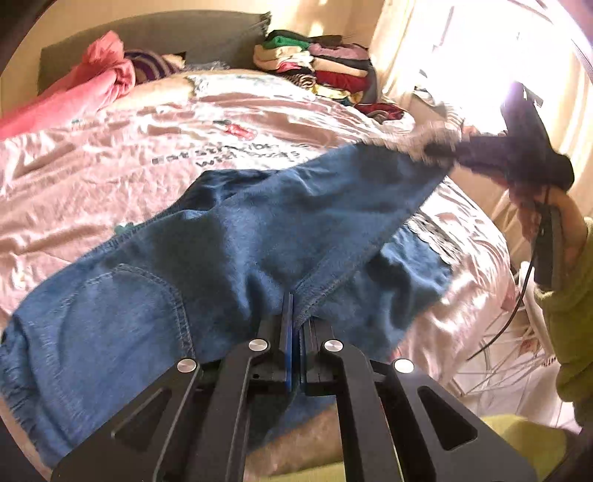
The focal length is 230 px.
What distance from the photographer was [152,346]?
110 millimetres

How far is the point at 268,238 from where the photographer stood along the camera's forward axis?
0.163m

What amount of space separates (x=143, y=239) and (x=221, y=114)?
15.34 inches

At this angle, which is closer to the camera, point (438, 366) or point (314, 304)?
point (314, 304)

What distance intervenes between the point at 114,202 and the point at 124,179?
48 mm

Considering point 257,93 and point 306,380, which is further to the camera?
point 257,93

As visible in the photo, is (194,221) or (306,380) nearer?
(306,380)

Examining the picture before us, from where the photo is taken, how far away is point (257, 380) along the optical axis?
0.060 meters

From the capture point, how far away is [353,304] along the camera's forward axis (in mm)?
176

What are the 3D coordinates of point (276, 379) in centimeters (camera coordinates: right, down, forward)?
(-0.5, 4.1, 6.1)

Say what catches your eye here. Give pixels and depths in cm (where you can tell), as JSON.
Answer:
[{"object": "crumpled pink duvet", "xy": [92, 82]}, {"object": "green sleeve", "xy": [570, 297]}, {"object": "white wire rack", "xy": [500, 352]}, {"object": "pink strawberry-print bedspread", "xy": [111, 156], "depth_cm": 25.6}]

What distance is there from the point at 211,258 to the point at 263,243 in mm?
38

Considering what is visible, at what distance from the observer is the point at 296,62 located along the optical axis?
132.7 cm

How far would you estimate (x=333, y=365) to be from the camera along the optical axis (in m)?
0.067

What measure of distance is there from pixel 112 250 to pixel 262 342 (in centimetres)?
16.3

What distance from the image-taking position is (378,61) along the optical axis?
1.384 metres

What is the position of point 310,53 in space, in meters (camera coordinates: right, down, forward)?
(0.127, -1.540, 1.356)

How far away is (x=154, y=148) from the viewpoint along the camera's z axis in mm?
293
